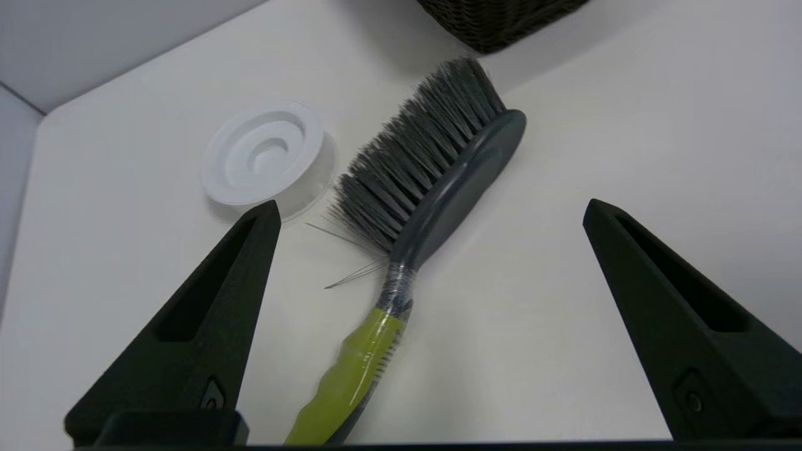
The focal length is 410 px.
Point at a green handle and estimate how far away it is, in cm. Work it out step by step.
Position in the image: (329, 414)
Endpoints: (326, 371), (368, 397)
Apparent span = sqrt((368 - 326)^2 + (397 - 371)^2) = 49 px
Real span: about 2.7 cm
Depth = focal length * real span / apparent span = 410 * 2.7 / 49 = 22.6 cm
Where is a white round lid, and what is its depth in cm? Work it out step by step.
Position in the image: (263, 149)
Endpoints: (202, 182), (320, 123)
Apparent span = sqrt((320 - 202)^2 + (182 - 123)^2) = 132 px
Real span: about 10.1 cm
Depth = focal length * real span / apparent span = 410 * 10.1 / 132 = 31.4 cm
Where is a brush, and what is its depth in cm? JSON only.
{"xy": [418, 176], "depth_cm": 24.8}
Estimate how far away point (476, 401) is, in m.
0.216
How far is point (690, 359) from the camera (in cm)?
7.7
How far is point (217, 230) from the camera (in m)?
0.326
